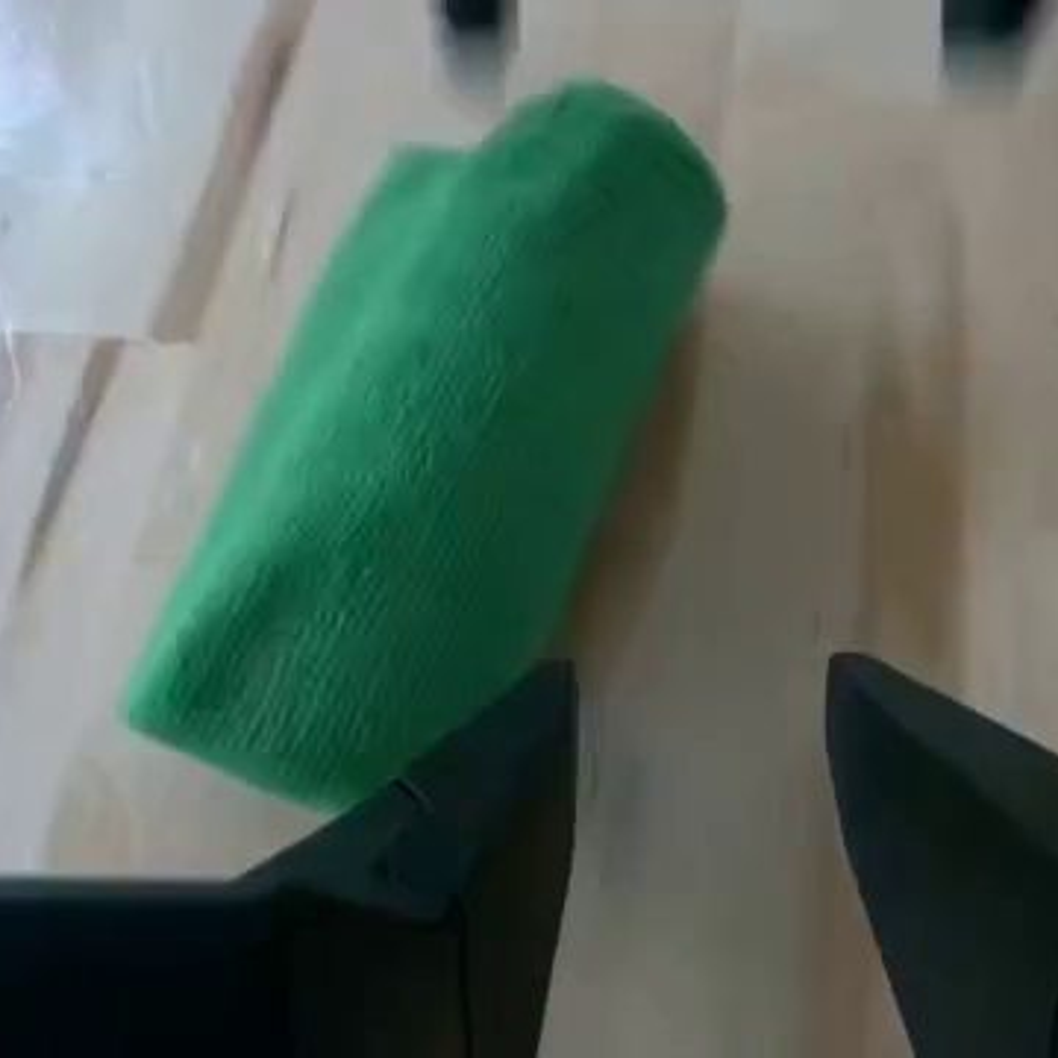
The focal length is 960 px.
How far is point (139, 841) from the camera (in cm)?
14.5
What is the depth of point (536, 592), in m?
0.127
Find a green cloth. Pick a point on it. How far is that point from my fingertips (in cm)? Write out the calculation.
Where the fingertips would meet: at (693, 703), depth ~ 11.0 cm
Green cloth: at (368, 598), depth ~ 11.8 cm
Forward = object depth - fingertip depth = 11.8 - 11.0 = 0.8 cm
Right of the fingertips ~ -3.9 cm
Down from the fingertips ~ -1.1 cm
Distance = sqrt(forward**2 + right**2 + down**2) = sqrt(0.8**2 + (-3.9)**2 + (-1.1)**2) = 4.1 cm
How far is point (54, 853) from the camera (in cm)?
14.5
